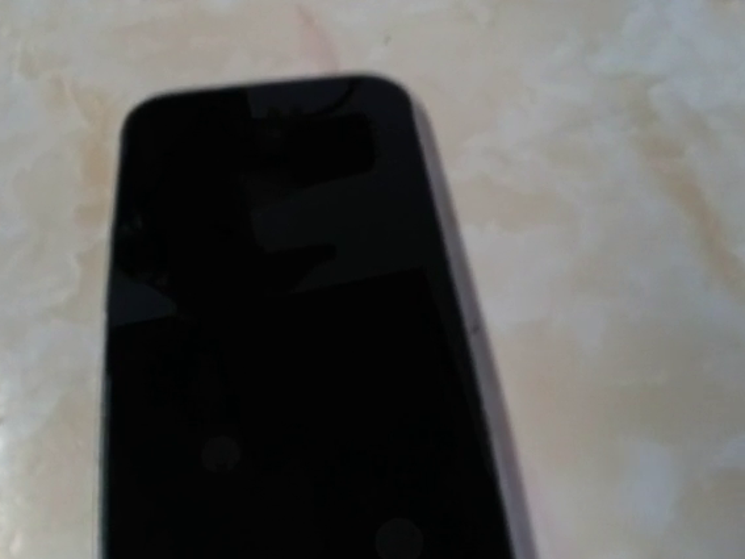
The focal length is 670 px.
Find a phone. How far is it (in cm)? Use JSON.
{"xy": [300, 462], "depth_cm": 11.7}
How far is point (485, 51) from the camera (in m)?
0.175
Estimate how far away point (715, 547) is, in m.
0.110
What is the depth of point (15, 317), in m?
0.142
